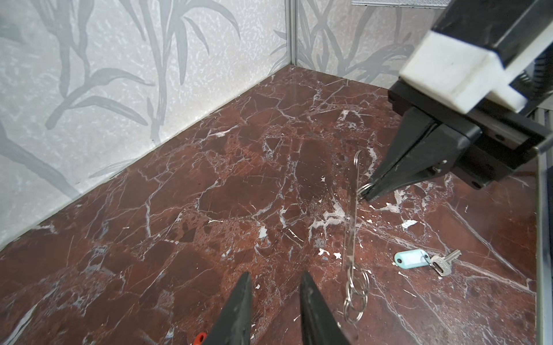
Q: If the image were flipped only top to bottom, which side of the marble seen at (125, 271) would the pale-tagged key seen at (440, 264) be on, left or right?
1) left 2) right
A: 2
Q: Would it be wrong to say the marble seen at (125, 271) is in the right half of the picture?
1) yes 2) no
A: 1
